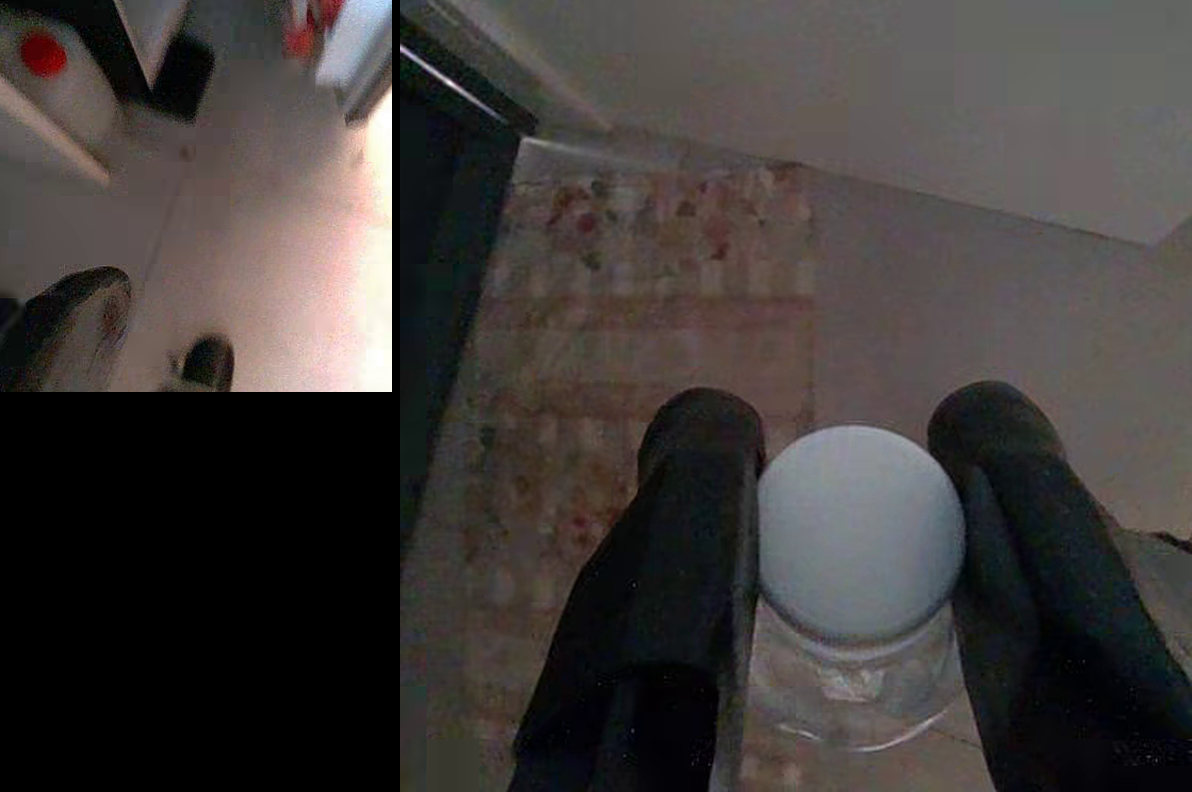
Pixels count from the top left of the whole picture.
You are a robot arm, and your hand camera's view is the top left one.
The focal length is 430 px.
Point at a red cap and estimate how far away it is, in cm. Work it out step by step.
Position in the image: (50, 62)
Opposite edges: (27, 67), (57, 40)
Size in pixels = sqrt((57 - 27)**2 + (67 - 40)**2) = 40 px
Physical size ~ 4.0 cm
Depth = focal length * physical size / size in pixels = 430 * 4.0 / 40 = 43.0 cm
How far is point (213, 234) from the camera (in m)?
0.624
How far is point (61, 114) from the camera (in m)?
0.467
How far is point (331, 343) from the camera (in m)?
0.614
